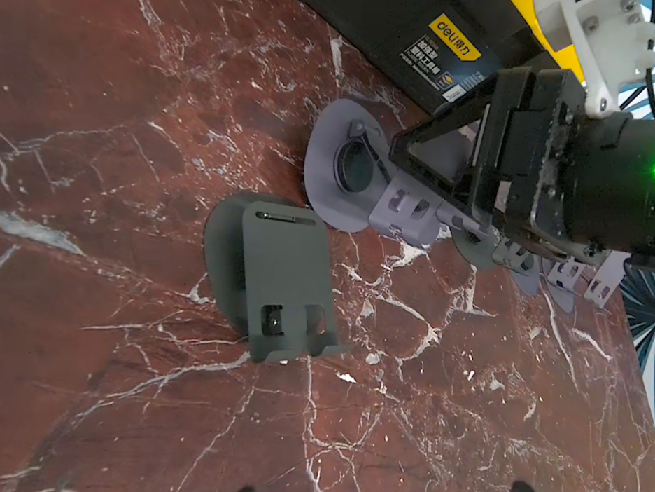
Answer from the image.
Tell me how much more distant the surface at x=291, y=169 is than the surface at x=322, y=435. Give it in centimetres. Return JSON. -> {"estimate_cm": 4.6}
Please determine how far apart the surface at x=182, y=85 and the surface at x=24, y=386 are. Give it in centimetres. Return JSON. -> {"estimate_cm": 16.5}
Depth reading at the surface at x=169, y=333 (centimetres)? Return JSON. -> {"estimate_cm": 23.5}
